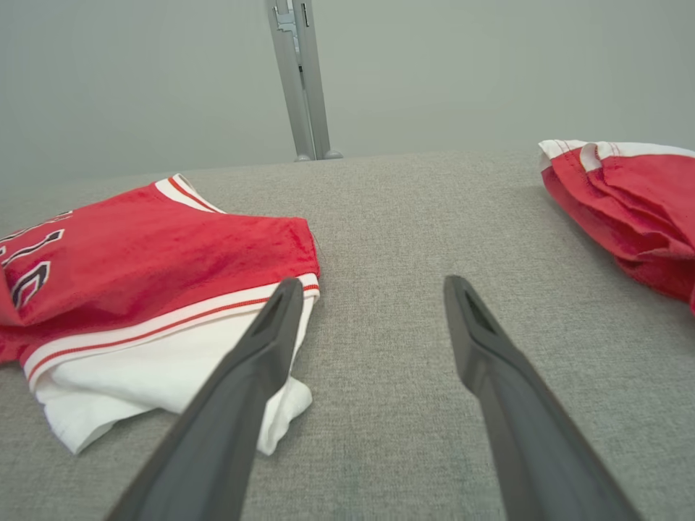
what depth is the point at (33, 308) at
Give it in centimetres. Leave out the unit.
17.6
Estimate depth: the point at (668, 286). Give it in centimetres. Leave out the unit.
19.3
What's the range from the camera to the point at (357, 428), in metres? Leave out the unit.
0.161
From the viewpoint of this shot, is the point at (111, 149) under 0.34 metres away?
Nope
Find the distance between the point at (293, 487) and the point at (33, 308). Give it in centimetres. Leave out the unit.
15.2
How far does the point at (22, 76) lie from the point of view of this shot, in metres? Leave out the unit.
0.577
